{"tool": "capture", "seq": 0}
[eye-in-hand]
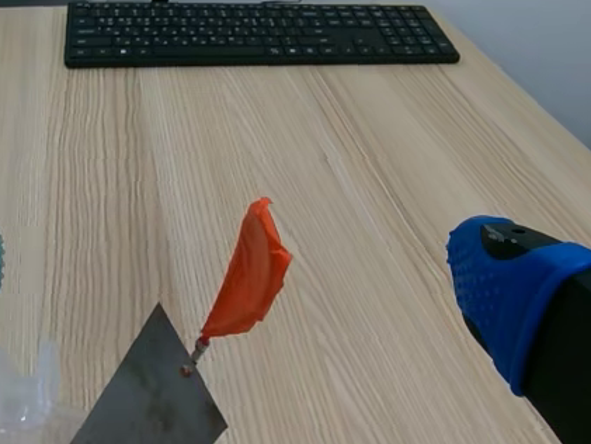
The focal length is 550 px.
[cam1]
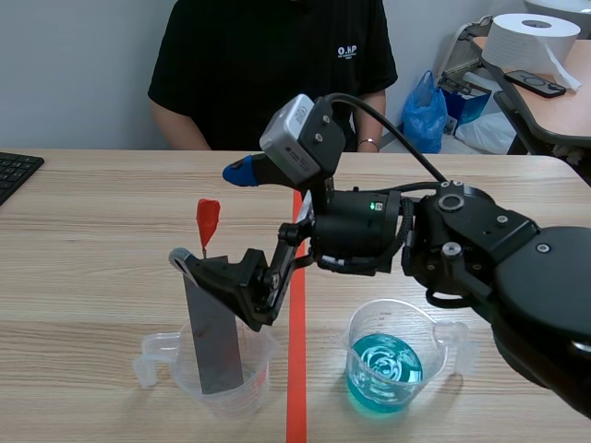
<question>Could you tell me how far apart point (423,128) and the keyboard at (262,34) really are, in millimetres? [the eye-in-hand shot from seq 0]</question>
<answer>202 millimetres</answer>
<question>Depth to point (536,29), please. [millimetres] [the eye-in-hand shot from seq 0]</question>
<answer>675 millimetres</answer>
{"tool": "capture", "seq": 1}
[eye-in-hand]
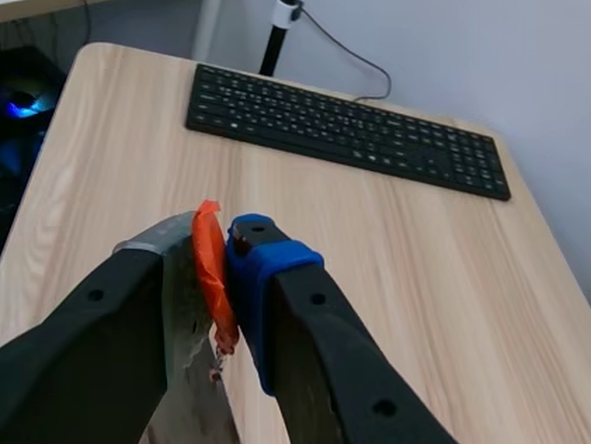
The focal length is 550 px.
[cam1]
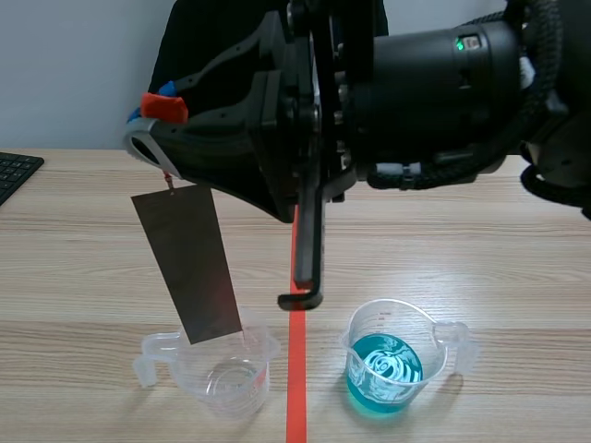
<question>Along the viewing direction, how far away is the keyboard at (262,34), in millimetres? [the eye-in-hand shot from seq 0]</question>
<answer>578 millimetres</answer>
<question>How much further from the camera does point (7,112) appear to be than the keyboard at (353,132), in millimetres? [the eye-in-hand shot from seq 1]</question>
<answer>227 millimetres</answer>
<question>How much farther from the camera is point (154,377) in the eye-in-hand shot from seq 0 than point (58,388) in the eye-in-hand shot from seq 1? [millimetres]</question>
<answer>92 millimetres</answer>
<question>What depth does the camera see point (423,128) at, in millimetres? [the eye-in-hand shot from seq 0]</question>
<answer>506 millimetres</answer>
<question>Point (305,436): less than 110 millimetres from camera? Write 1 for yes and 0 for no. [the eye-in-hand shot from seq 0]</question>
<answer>0</answer>
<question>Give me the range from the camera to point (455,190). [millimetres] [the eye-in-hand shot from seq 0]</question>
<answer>444 millimetres</answer>
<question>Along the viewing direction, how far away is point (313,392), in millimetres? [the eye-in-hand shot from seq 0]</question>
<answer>299 millimetres</answer>
